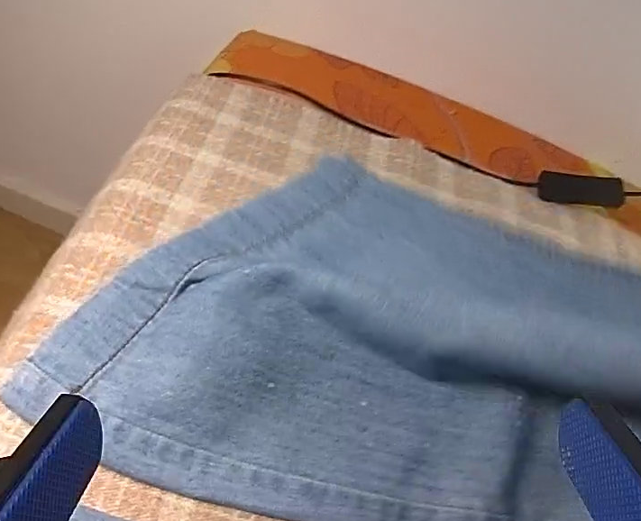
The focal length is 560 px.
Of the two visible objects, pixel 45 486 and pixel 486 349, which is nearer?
pixel 45 486

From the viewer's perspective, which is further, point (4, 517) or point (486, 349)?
point (486, 349)

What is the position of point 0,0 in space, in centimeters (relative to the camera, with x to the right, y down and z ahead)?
(-30.1, -23.8, 41.2)

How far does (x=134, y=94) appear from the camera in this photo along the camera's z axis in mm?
468

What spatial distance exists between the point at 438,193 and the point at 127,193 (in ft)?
0.57

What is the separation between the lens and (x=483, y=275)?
10.76 inches

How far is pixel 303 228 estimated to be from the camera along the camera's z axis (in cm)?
26.5

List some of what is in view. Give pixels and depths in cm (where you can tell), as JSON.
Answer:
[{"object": "checked bed cover", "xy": [180, 153], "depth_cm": 28.2}, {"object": "pants", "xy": [306, 397], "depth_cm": 20.8}, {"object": "black cable", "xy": [582, 187]}, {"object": "orange patterned sheet", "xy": [434, 113], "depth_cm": 39.2}]

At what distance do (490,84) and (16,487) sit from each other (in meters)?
0.40

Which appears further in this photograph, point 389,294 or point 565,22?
point 565,22

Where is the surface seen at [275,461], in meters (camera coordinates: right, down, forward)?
(-0.016, 0.072, 0.190)

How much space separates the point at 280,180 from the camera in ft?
0.95

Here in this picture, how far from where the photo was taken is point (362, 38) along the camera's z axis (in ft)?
1.28

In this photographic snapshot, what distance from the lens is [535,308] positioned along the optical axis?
262 mm

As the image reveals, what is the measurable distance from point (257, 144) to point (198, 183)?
4.9cm

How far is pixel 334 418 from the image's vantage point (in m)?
0.21

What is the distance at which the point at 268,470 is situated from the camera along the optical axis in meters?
0.19
